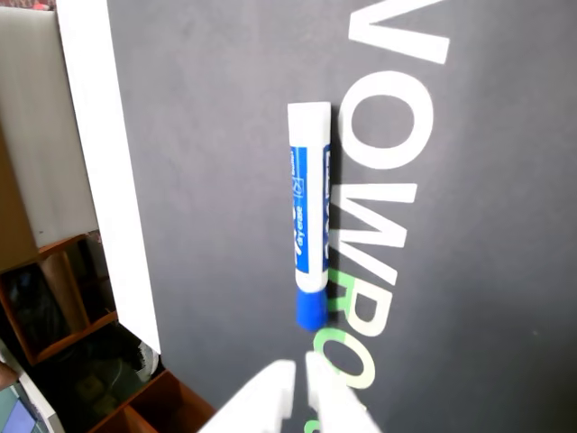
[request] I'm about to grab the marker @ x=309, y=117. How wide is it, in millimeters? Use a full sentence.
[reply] The marker @ x=309, y=117 has a width of 16mm.
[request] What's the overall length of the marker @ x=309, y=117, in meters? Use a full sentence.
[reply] Physically, the marker @ x=309, y=117 is about 0.114m in length.
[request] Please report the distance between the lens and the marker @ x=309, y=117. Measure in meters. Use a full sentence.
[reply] The marker @ x=309, y=117 lies at roughly 0.131m from the camera.
